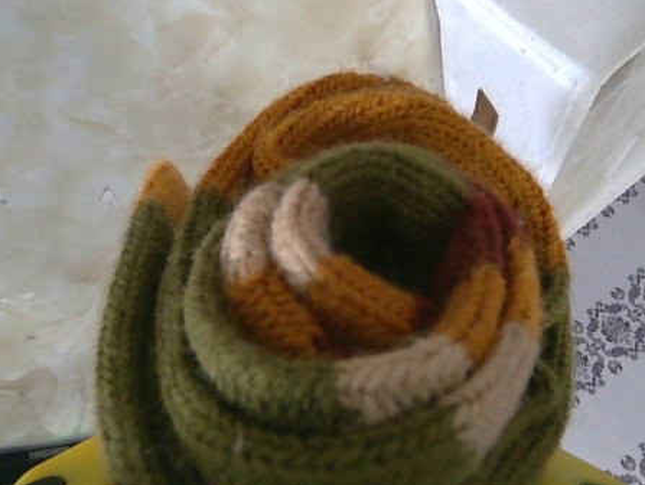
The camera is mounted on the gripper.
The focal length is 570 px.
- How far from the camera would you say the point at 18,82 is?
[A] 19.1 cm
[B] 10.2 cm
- A
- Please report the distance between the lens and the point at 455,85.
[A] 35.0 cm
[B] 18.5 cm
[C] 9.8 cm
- A
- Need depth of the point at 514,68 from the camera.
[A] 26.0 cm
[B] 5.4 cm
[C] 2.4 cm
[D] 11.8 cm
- A
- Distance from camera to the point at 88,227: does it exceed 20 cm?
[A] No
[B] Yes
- B
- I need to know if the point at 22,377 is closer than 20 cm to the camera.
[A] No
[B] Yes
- A
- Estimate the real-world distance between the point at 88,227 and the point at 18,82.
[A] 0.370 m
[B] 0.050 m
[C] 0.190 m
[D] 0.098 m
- D
